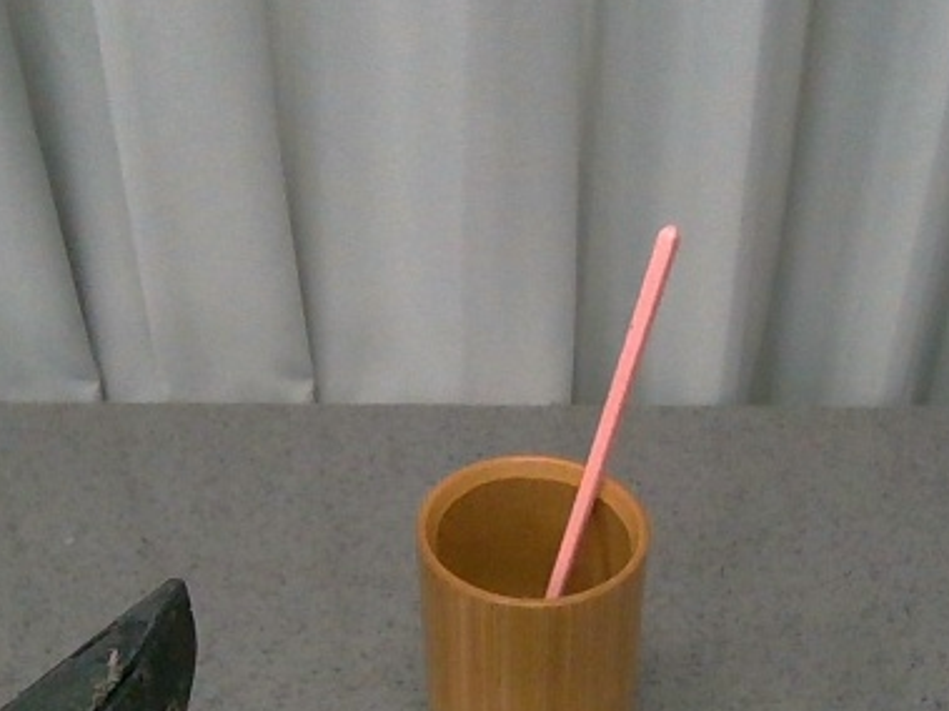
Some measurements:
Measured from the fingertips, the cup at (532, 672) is 24.7 cm away.
